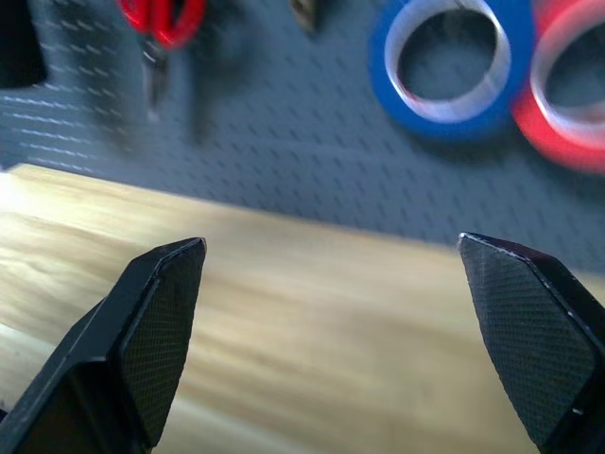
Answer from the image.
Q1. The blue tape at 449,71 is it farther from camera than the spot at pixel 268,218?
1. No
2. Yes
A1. 1

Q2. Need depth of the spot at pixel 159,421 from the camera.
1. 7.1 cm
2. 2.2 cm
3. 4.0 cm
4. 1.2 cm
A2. 1

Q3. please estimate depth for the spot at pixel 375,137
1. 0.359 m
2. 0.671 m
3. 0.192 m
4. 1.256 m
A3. 1

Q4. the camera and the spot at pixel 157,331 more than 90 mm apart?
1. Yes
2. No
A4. 2

